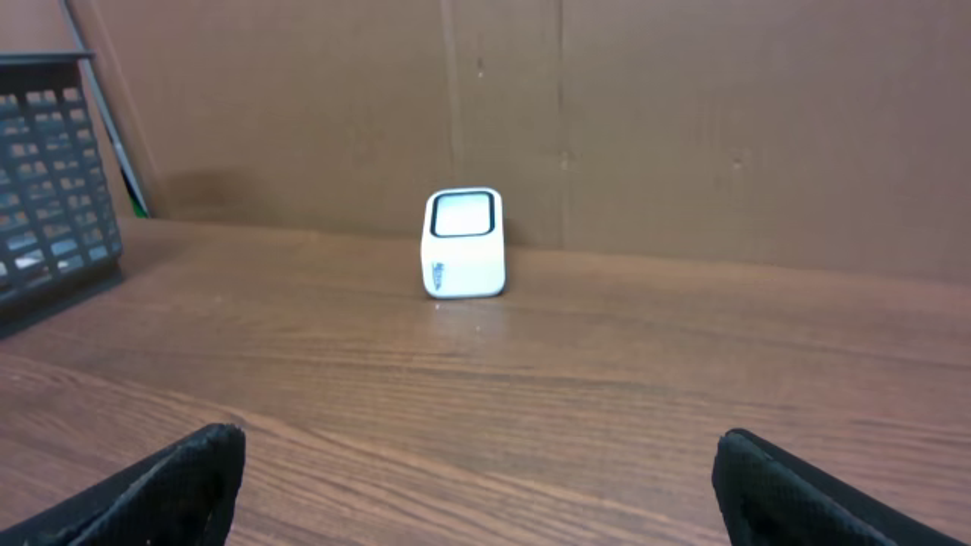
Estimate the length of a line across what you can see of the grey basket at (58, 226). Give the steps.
Physical size ≈ 26.0 cm
Edges: (60, 53), (60, 285)
Size in pixels = 285 − 53 = 232 px
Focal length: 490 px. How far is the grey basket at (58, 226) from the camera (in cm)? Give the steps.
Distance from the camera = focal length × physical size ÷ size in pixels = 490 × 26.0 ÷ 232 = 54.9 cm
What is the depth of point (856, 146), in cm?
48.4
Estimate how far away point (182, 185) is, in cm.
89.9
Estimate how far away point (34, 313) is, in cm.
55.8
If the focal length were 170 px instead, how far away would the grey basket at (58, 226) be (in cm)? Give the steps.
Distance from the camera = focal length × physical size ÷ size in pixels = 170 × 26.0 ÷ 232 = 19.1 cm
